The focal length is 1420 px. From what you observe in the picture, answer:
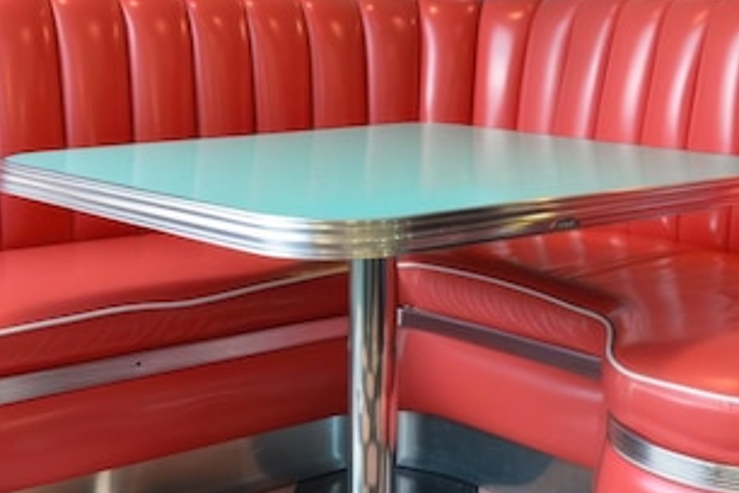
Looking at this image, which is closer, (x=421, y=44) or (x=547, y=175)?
(x=547, y=175)

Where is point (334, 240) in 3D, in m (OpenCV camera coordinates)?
(-0.04, -0.01, 1.75)

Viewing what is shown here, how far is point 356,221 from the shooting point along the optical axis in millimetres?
1750

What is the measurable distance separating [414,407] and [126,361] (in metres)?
0.73

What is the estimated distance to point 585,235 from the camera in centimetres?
315

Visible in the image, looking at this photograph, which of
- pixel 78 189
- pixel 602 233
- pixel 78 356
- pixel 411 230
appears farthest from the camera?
pixel 602 233

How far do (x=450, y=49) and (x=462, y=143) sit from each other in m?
0.93

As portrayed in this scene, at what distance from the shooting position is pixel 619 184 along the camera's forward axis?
81.9 inches

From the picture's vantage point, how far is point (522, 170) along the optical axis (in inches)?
89.0

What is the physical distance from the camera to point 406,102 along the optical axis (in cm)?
354

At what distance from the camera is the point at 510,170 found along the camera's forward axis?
2260mm

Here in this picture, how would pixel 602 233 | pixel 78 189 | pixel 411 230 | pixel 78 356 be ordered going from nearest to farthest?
1. pixel 411 230
2. pixel 78 189
3. pixel 78 356
4. pixel 602 233

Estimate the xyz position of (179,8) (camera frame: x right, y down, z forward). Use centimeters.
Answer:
(-43, -53, 322)

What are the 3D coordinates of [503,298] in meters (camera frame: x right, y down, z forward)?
(0.26, 0.10, 2.78)

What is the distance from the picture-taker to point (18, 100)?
300 centimetres

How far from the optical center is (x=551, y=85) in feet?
11.0

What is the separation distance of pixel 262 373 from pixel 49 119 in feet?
2.35

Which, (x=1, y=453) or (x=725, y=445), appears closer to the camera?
(x=725, y=445)

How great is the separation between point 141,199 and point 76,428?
29.8 inches

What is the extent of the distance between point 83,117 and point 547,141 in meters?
1.02

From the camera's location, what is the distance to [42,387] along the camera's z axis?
2.55m

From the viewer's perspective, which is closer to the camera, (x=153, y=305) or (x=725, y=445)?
(x=725, y=445)

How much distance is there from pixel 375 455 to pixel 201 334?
0.63 meters
